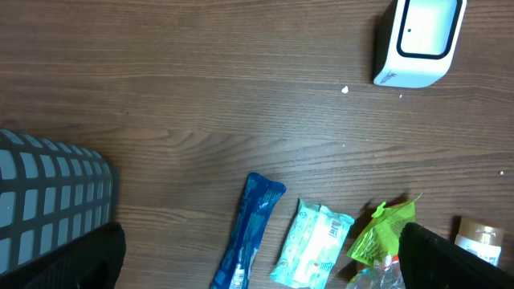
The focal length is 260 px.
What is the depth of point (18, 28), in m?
0.43
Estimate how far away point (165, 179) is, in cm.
41.3
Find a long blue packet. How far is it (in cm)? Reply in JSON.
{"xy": [265, 191], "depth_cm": 37.7}
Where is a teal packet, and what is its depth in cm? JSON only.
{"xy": [320, 228], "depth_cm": 37.3}
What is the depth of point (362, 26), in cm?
42.3
